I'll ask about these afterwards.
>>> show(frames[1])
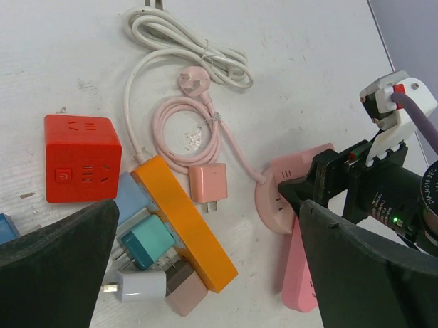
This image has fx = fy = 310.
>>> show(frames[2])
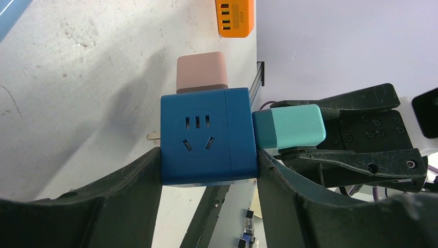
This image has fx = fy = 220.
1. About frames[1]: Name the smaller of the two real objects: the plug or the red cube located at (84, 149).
plug
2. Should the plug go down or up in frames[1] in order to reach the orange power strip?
down
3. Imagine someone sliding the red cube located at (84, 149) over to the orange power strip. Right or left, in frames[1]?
right
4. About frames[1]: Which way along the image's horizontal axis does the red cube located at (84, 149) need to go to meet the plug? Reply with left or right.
right
